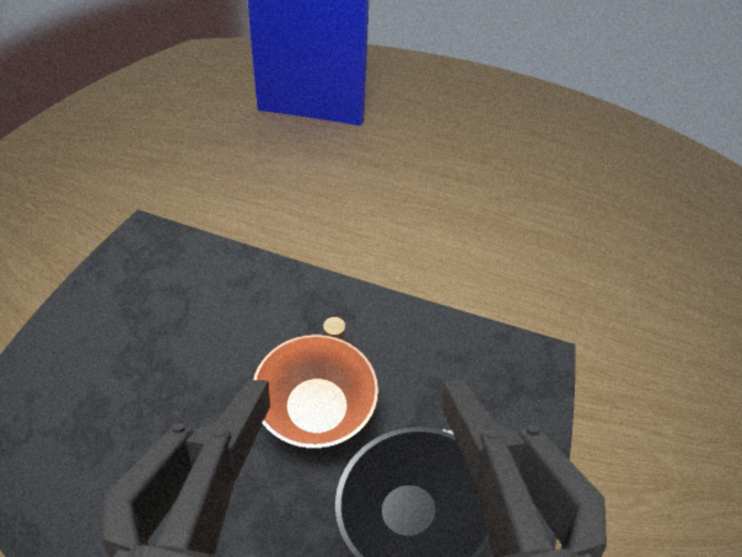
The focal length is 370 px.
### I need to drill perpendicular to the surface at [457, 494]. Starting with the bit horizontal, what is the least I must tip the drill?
about 35 deg

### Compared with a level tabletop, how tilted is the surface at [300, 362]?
about 52 deg

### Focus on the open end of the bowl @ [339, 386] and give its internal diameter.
about 113 mm

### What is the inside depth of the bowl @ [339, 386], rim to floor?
about 44 mm

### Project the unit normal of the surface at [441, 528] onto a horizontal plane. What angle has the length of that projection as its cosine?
about 37 deg

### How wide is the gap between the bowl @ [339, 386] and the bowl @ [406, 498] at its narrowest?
about 21 mm

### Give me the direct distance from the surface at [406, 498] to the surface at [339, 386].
about 136 mm

